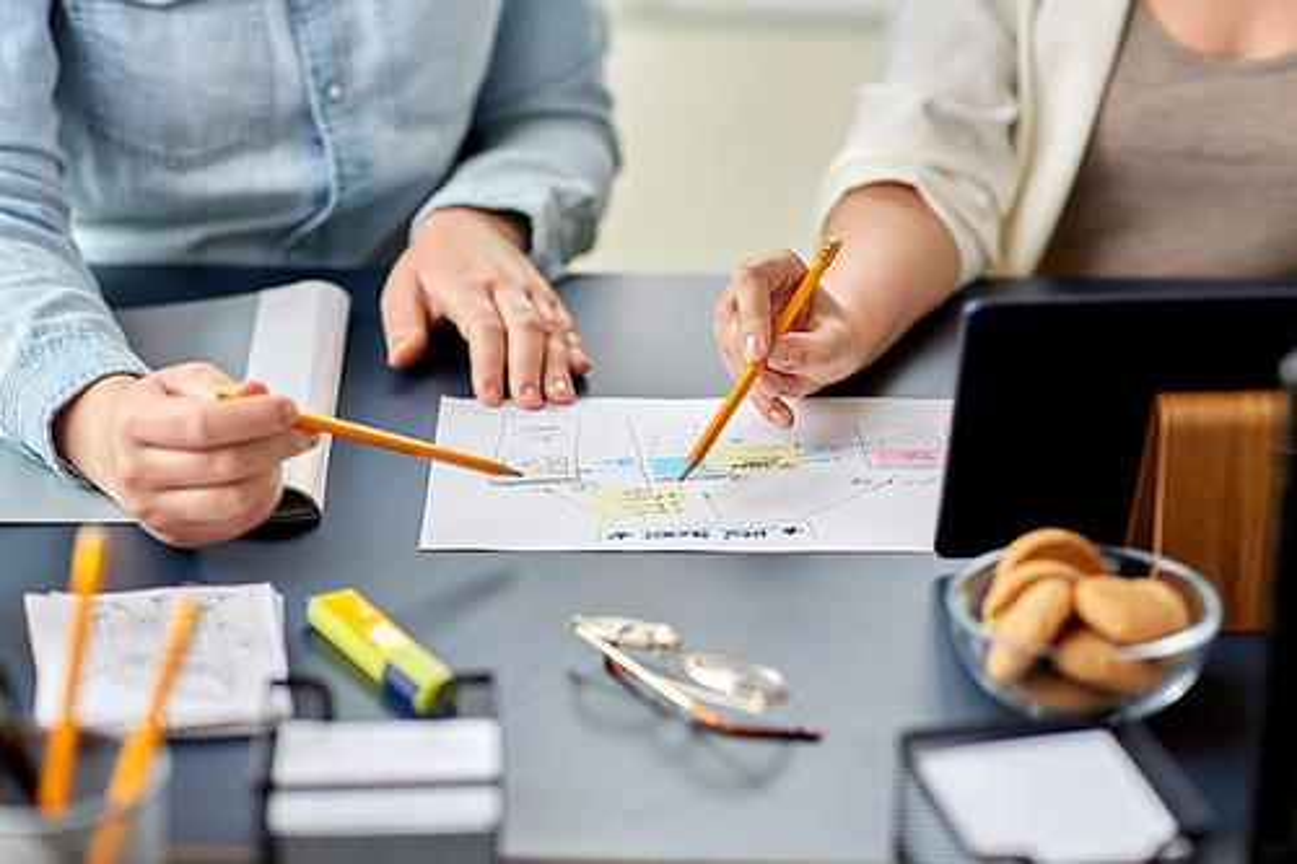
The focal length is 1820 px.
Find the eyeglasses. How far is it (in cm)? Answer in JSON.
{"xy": [699, 668], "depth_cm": 87.6}
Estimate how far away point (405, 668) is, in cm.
86.3
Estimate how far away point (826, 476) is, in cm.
106.6
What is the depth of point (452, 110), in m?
1.39
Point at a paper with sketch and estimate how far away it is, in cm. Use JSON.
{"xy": [701, 512], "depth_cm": 102.6}
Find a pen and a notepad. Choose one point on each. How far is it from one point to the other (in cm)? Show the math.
Pen: at (392, 442), depth ≈ 98.8 cm
Notepad: at (133, 649), depth ≈ 87.7 cm
Offset in the image plane ≈ 14.8 cm
Depth offset = 98.8 − 87.7 = 11.1 cm
Straight-line distance = √(offset in the image plane² + depth offset²) = √(14.8² + 11.1²) = 18.5 cm
